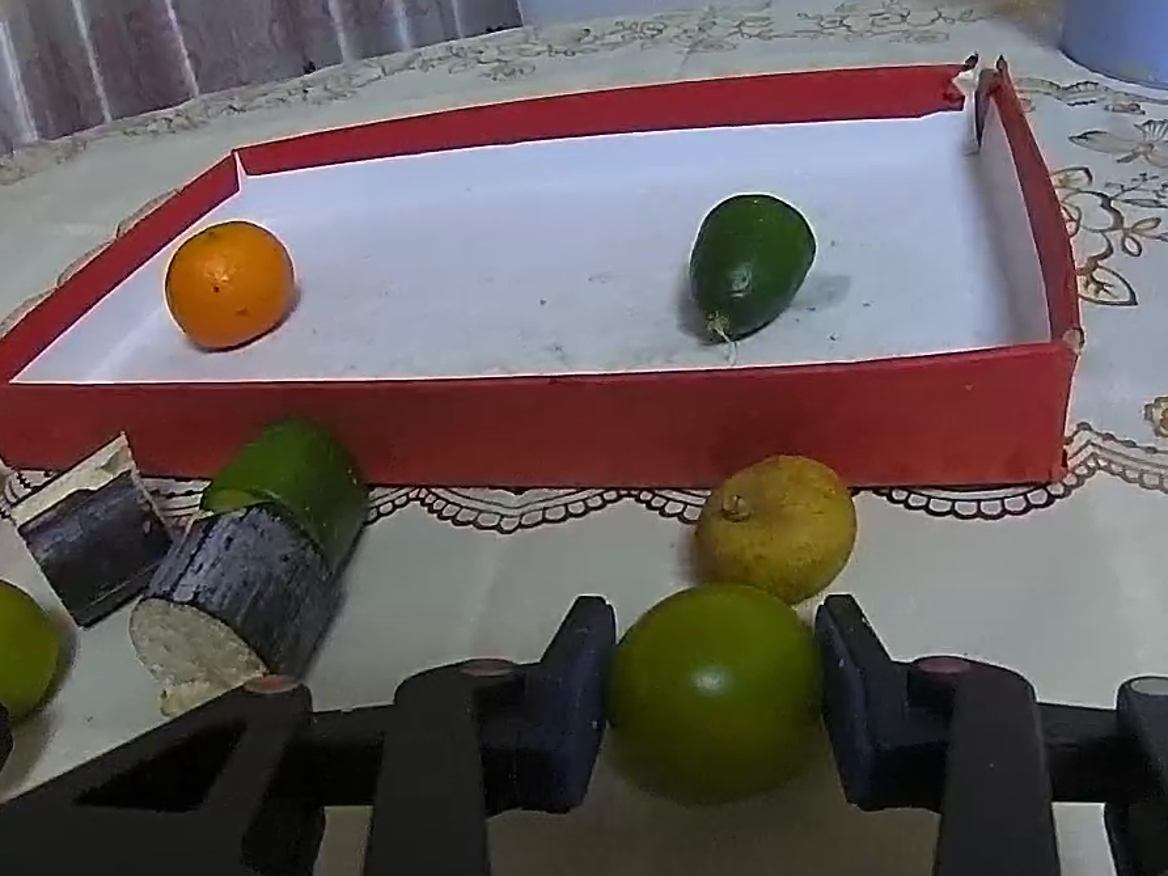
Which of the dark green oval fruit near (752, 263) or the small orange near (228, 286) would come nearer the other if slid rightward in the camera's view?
the small orange
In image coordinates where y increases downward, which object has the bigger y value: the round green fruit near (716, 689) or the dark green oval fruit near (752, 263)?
the round green fruit
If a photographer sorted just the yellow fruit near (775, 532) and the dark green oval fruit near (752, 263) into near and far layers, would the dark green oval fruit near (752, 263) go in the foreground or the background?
the background
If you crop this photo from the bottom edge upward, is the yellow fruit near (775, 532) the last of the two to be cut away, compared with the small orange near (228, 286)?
no
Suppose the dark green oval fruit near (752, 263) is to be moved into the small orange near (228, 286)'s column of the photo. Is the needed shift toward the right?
no
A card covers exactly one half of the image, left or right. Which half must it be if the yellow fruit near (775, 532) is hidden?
right
